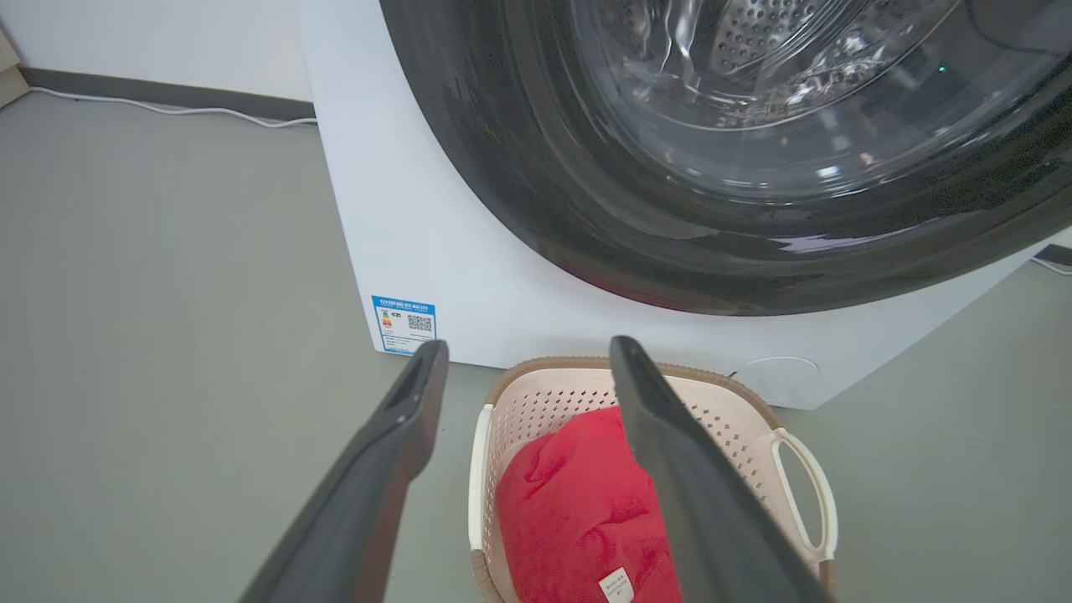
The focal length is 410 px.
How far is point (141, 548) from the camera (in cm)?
40.2
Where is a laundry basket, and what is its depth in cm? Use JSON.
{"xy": [553, 388], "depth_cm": 45.4}
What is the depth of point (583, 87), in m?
0.270
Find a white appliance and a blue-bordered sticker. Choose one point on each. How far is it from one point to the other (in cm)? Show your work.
White appliance: at (440, 260), depth ≈ 40.8 cm
Blue-bordered sticker: at (404, 316), depth ≈ 49.3 cm
Difference in the image plane ≈ 8.4 cm
Depth difference = 49.3 - 40.8 = 8.5 cm
Total distance = sqrt(difference in the image plane^2 + depth difference^2) = sqrt(8.4^2 + 8.5^2) = 12.0 cm
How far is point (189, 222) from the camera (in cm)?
70.5
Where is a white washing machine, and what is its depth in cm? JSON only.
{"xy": [739, 181], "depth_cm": 31.4}
